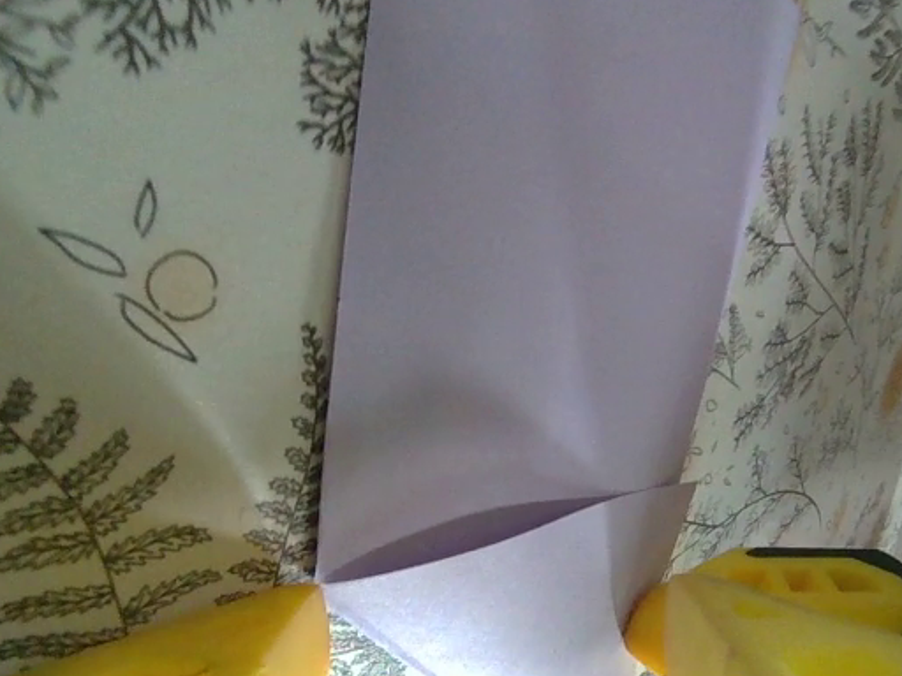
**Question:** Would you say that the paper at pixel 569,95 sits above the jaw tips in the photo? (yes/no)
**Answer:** yes

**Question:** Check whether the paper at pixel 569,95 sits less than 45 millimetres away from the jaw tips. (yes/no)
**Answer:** no

